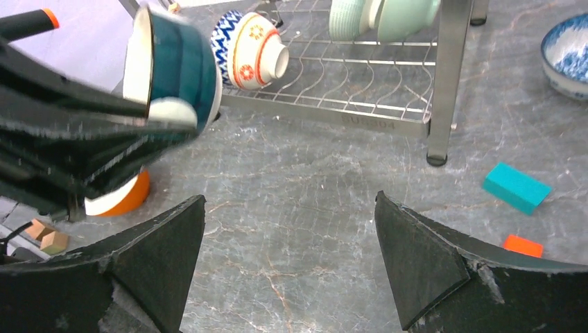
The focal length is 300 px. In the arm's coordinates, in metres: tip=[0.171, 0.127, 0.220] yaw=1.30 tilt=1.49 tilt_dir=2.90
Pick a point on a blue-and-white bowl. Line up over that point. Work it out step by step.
Blue-and-white bowl: pixel (564, 44)
Going straight down, the gripper lands at: (359, 289)
Error right in the image ≈ 0.278 m
Error up in the image ≈ 0.247 m
Image right, in the arm's axes = (cos(yaw), sin(yaw)) = (cos(1.30), sin(1.30)) = (0.267, 0.964)
Image up, in the arm's axes = (-sin(yaw), cos(yaw)) = (-0.964, 0.267)
Move = error right × image right + error up × image up = 0.278 × (0.267, 0.964) + 0.247 × (-0.964, 0.267) = (-0.164, 0.334) m
Target = tip + move = (0.171, 0.127) + (-0.164, 0.334) = (0.007, 0.461) m
Length of the move = √((-0.164)² + 0.334²) = 0.372 m
Lined up to begin with (within 0.02 m)? 0.372 ≥ 0.02, so no
